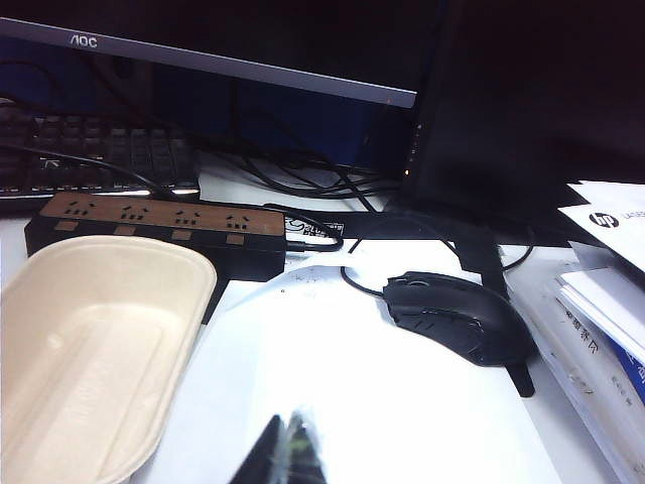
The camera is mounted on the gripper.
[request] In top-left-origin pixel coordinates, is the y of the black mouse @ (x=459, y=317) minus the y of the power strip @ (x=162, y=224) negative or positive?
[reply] positive
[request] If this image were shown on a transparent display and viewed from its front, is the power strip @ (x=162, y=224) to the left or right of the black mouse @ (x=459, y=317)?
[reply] left
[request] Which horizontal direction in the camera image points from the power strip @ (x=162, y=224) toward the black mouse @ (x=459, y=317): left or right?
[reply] right
